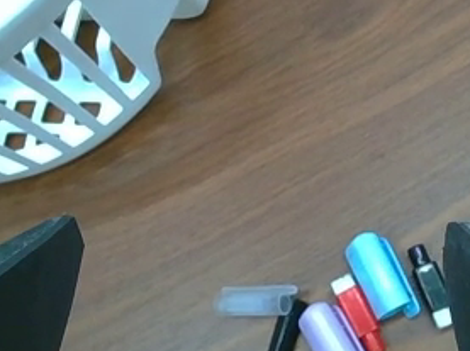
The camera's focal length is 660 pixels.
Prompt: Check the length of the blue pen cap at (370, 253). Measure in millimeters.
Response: 41 millimeters.

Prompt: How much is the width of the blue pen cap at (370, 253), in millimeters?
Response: 21 millimeters.

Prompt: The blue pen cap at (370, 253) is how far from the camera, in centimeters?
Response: 32.2 centimeters.

